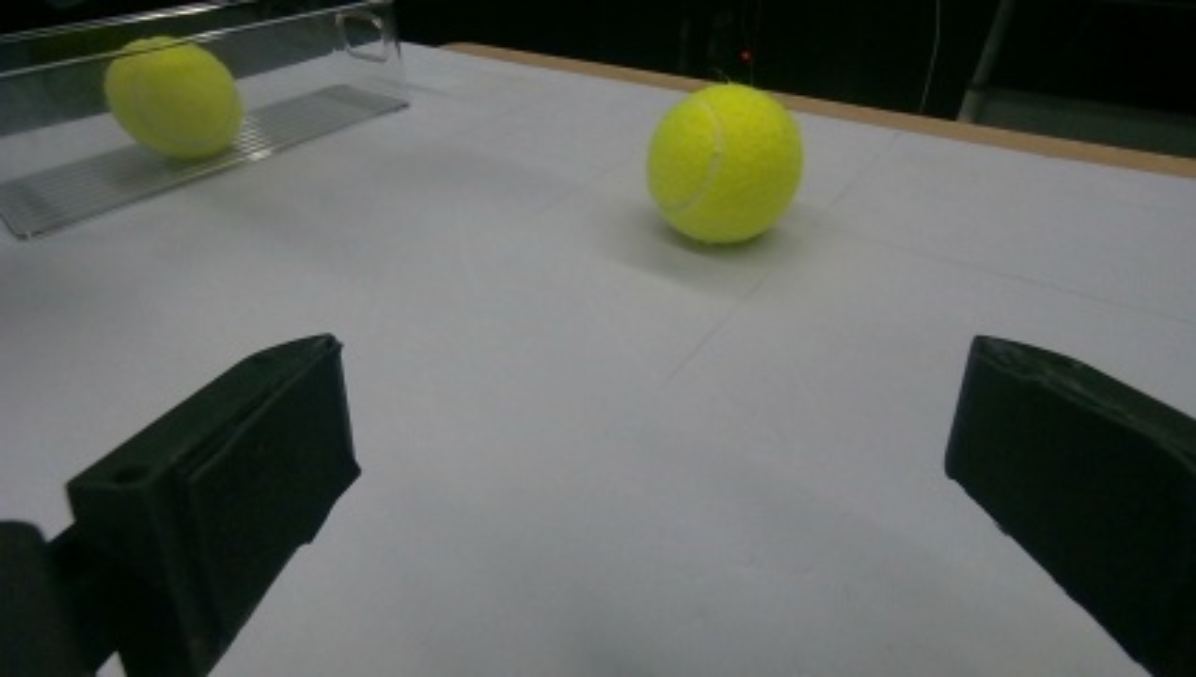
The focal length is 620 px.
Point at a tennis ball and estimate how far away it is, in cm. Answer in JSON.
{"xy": [723, 150], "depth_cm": 23.5}
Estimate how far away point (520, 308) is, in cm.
24.2
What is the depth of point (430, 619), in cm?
14.4
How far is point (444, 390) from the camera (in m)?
0.206
